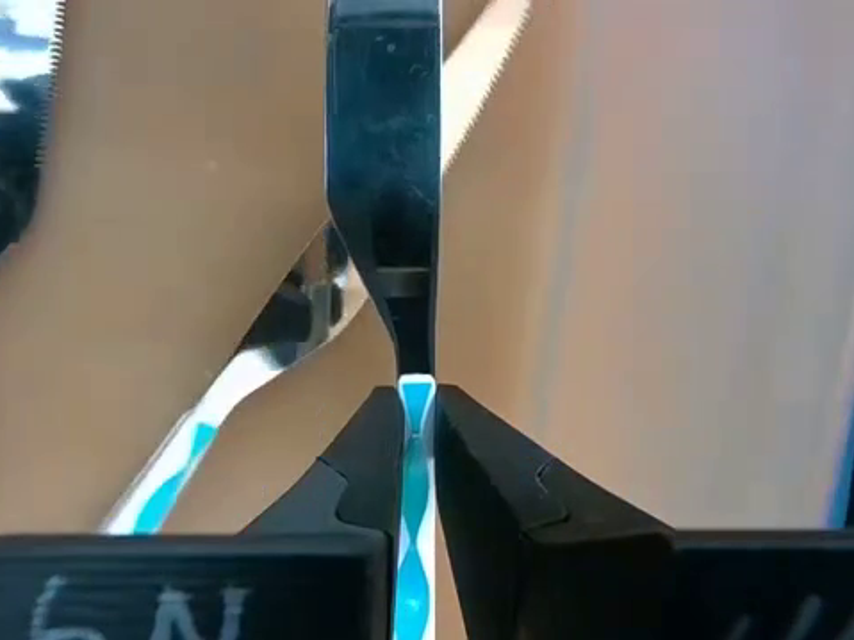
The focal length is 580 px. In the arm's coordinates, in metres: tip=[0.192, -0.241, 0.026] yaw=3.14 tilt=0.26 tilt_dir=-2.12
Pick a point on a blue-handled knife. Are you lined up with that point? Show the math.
Blue-handled knife: at (385, 132)
Going straight down, the gripper lands at: (392, 366)
Gap right in the image: about -0.009 m
Gap up in the image: about 0.050 m
Image right, in the arm's axes = (cos(yaw), sin(yaw)) = (cos(3.14), sin(3.14)) = (-1.000, 0.002)
Image up, in the arm's axes = (-sin(yaw), cos(yaw)) = (-0.002, -1.000)
Move = gap right * image right + gap up * image up = -0.009 * (-1.000, 0.002) + 0.050 * (-0.002, -1.000) = (0.009, -0.050) m
Target = tip + move = (0.192, -0.241) + (0.009, -0.050) = (0.201, -0.291) m
Distance to move = sqrt(0.009^2 + (-0.050)^2) = 0.051 m
Lined up (within 0.02 m)? 0.051 >= 0.02, so no
